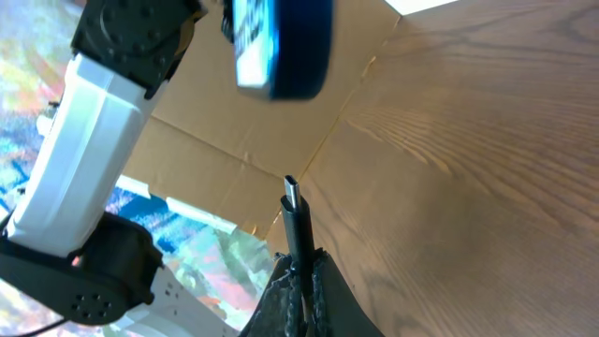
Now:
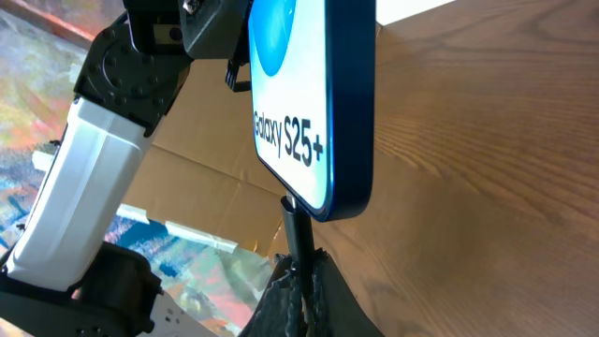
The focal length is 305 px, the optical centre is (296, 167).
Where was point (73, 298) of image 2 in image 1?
[74, 265]
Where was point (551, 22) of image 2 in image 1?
[586, 22]
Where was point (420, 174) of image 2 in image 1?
[430, 170]
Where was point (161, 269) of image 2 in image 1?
[159, 244]
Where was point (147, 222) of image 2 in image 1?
[148, 196]
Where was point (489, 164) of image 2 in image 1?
[503, 165]
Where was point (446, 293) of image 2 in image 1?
[447, 291]
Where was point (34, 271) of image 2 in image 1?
[34, 235]
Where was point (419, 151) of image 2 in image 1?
[431, 146]
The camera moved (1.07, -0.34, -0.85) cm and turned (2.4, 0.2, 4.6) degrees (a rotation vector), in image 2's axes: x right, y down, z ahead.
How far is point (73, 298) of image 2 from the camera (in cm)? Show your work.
Match in image 1: (74, 265)
Lens distortion: small
With the camera's turn undone = (74, 265) rotated by (-2.4, -0.2, -4.6) degrees = (78, 298)
Disparity in x = 78 - 73 = 5 px, too small to triangulate
Depth ≈ 27.6 cm
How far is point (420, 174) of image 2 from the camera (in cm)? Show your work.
Match in image 1: (430, 170)
Lens distortion: small
With the camera's turn undone = (430, 170) rotated by (-2.4, -0.2, -4.6) degrees = (429, 172)
Disparity in x = 429 - 420 = 9 px, too small to triangulate
Depth ≈ 51.0 cm
